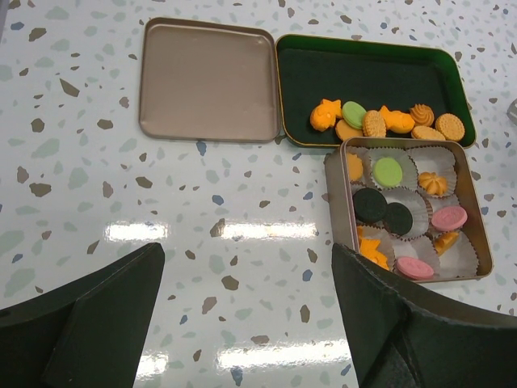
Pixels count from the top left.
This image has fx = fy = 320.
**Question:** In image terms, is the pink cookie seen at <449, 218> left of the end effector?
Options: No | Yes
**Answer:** No

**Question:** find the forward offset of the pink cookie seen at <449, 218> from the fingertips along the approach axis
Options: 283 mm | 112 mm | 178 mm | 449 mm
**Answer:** 178 mm

